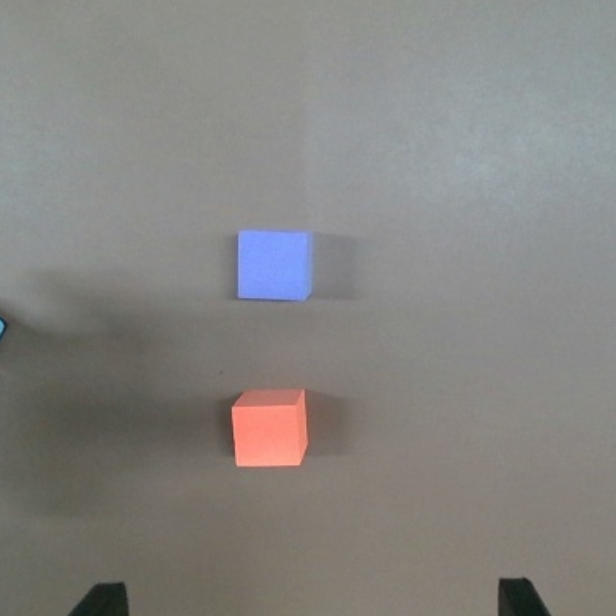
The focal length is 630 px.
Would the blue block seen at <274, 258> be too wide to fit between fingers spread 140mm apart?
=> Nope.
The orange block seen at <271, 425> doesn't move. Which direction in the frame, up or down, does the blue block seen at <274, 258> have to travel to reach it?
=> Down.
